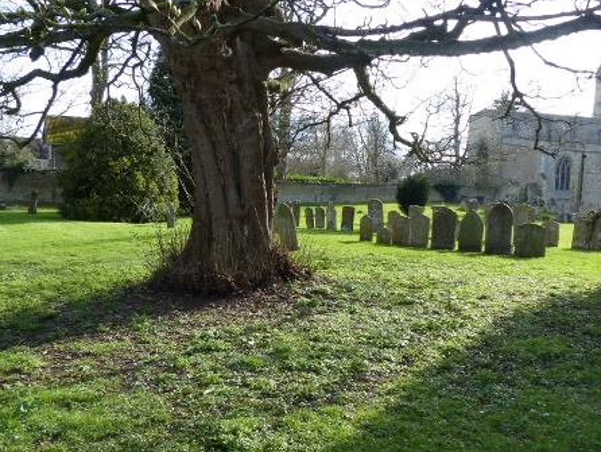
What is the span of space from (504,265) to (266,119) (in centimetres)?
543

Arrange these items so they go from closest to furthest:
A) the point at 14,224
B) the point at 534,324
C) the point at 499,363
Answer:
the point at 499,363
the point at 534,324
the point at 14,224

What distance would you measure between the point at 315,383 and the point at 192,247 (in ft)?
13.0

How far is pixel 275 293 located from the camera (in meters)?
8.20

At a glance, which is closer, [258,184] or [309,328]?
[309,328]

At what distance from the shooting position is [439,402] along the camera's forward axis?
484cm

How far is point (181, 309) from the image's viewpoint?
770 cm

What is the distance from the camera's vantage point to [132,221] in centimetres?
2376

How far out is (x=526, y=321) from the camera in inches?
276

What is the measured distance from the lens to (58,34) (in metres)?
7.23

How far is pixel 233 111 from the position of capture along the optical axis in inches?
325

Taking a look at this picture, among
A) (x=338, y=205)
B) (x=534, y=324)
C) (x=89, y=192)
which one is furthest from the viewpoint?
(x=338, y=205)

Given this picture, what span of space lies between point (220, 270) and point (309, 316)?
1574mm

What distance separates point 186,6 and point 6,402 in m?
4.23

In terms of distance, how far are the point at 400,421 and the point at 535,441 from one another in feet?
3.14

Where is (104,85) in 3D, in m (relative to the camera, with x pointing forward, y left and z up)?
(10.50, 3.31, 2.37)

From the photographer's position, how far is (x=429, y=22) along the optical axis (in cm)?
675

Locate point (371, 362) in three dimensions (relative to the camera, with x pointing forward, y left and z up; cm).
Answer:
(576, -68, -131)

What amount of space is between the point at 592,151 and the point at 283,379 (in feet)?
192

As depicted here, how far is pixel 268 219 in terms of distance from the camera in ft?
28.8

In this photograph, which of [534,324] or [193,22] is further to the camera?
[534,324]

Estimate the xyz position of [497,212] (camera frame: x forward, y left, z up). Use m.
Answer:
(13.00, -4.29, 0.29)
